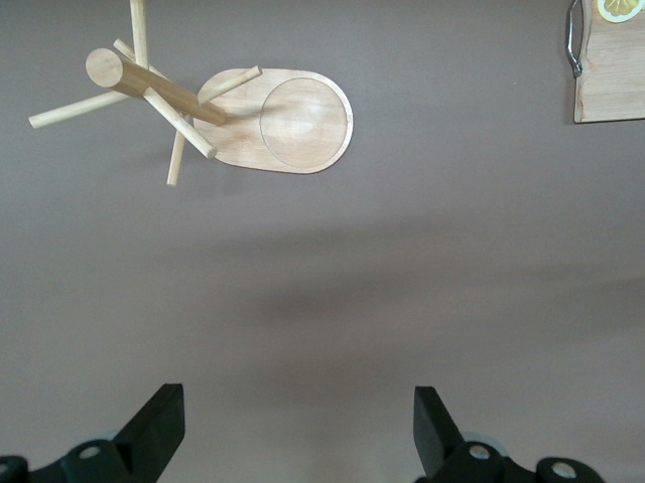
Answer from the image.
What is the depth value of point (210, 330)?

61.0 centimeters

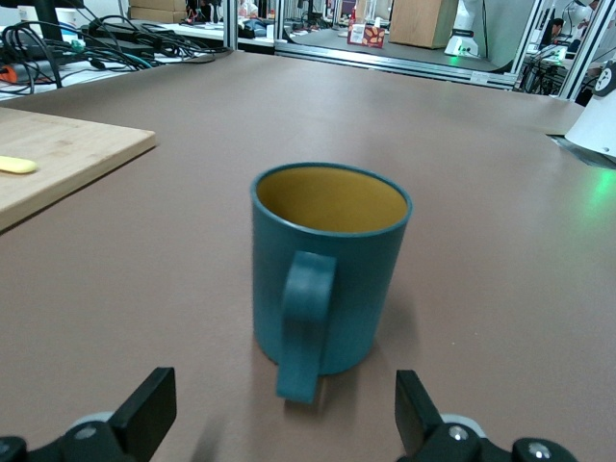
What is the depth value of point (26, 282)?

24.3 centimeters

